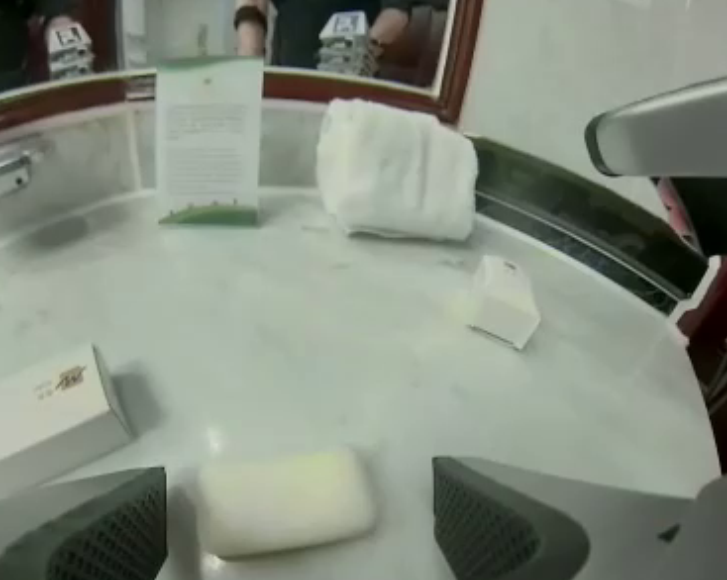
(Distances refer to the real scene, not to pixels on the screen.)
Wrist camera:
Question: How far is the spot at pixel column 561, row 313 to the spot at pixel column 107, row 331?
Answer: approx. 13.1 inches

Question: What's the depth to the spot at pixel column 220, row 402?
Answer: approx. 4.5 inches

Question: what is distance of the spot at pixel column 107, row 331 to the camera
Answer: approx. 4.9 inches

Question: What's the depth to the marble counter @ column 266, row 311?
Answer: approx. 6.6 inches

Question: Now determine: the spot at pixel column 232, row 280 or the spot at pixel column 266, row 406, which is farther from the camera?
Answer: the spot at pixel column 232, row 280

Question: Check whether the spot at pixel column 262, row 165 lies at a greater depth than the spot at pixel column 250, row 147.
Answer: yes

